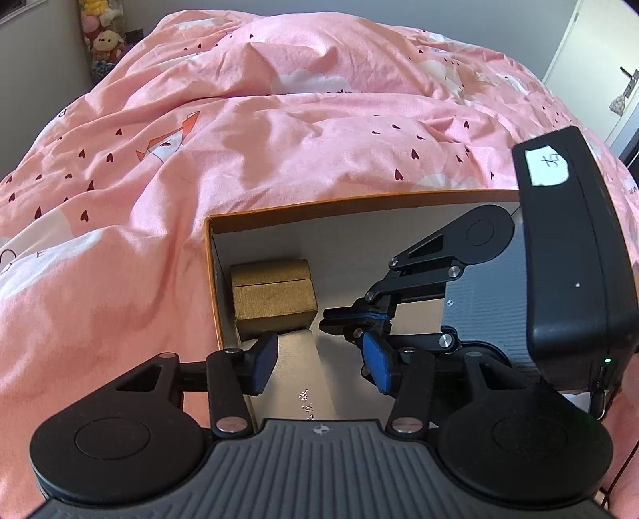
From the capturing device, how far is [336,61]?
43.3 cm

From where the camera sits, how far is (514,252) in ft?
0.402

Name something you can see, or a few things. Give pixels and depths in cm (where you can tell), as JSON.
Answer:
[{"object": "white door", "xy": [599, 72]}, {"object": "flat white case", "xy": [303, 371], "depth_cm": 21.5}, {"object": "pink duvet", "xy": [239, 132], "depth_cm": 32.4}, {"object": "orange-rimmed cardboard box", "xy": [359, 201], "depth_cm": 19.2}, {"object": "gold box", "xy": [271, 293], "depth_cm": 21.1}]

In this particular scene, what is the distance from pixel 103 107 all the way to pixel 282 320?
18.89 inches

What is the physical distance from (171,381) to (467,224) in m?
0.165

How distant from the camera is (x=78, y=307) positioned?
160 mm

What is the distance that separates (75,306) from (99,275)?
0.036 metres

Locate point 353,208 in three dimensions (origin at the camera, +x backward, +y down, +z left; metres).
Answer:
(-0.197, -0.039, -0.022)

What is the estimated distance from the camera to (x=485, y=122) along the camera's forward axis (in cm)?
41.6

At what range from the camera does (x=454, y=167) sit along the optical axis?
1.133 ft

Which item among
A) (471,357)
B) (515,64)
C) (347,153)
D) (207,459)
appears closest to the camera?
(207,459)

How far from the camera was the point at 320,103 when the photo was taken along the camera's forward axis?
44.5 cm

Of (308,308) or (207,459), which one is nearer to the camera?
(207,459)

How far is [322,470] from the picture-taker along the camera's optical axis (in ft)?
0.150

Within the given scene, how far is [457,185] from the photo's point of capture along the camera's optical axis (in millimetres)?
343

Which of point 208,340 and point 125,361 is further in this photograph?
point 208,340

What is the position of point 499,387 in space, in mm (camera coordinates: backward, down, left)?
(-72, 36, -54)

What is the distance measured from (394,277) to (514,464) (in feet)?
0.507
